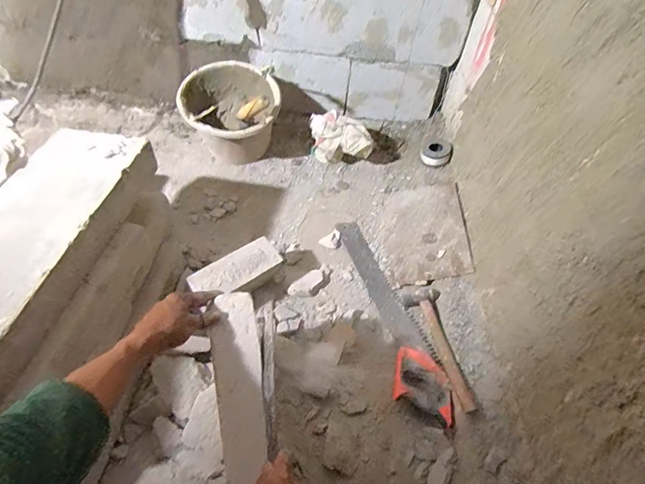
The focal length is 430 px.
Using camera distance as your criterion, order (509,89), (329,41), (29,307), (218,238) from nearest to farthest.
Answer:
(29,307) → (509,89) → (218,238) → (329,41)

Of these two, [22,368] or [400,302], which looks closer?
[22,368]

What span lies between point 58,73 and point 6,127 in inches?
20.06

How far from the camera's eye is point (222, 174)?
4.182 ft

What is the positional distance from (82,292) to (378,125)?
1017 mm

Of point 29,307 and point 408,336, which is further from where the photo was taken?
point 408,336

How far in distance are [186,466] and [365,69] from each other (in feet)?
3.72

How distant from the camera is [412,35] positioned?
48.67 inches

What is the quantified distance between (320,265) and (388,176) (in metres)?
0.39

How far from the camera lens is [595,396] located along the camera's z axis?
57.1 cm

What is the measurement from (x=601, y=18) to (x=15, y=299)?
94.1 centimetres

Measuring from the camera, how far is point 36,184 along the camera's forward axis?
0.77 metres

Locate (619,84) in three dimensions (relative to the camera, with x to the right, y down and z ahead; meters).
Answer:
(0.395, -0.209, 0.571)

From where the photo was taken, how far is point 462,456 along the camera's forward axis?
0.80m

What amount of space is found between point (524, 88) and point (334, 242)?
55.7 cm

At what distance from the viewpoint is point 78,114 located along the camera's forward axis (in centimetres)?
136.3

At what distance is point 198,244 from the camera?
43.02 inches

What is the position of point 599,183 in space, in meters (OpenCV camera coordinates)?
(0.389, -0.083, 0.604)

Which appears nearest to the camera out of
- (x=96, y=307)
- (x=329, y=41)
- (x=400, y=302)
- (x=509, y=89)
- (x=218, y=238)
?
(x=96, y=307)

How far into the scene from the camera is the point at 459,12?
1181mm

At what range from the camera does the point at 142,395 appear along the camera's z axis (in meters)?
0.81

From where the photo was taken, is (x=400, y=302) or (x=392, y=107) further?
(x=392, y=107)

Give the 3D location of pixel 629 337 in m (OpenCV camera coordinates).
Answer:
(0.372, 0.116, 0.521)
